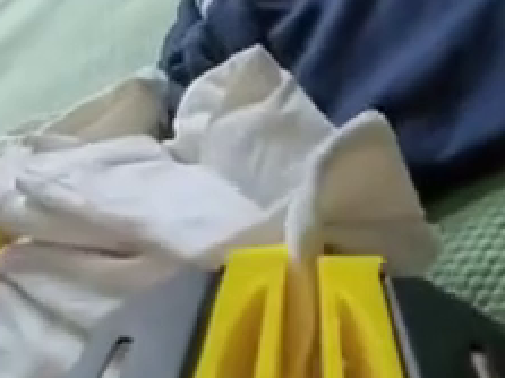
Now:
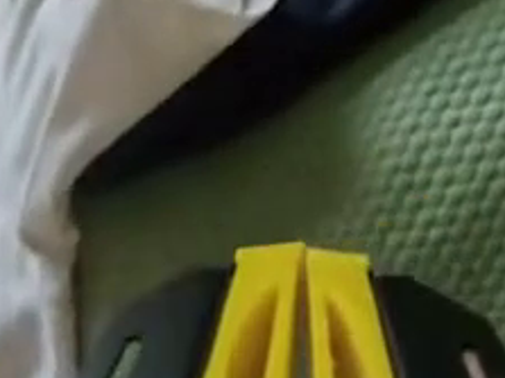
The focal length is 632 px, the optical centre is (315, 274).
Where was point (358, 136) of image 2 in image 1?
[446, 248]
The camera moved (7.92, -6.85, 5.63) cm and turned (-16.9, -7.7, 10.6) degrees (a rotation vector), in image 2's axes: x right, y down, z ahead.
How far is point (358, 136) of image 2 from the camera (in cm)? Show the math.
Match in image 1: (446, 248)
Lens distortion: small
With the camera's turn undone = (446, 248) rotated by (16.9, 7.7, -10.6) degrees = (523, 14)
Parallax in x = 523 − 358 = 165 px
Pixels from centre = 523 − 315 = 208 px
Depth = (focal length × move right − pixels from centre × move ahead) ÷ parallax = (632 × 7.92 − 208 × 5.63) ÷ 165 = (5005.44 − 1171.04) ÷ 165 = 3834.4 ÷ 165 = 23.2 cm
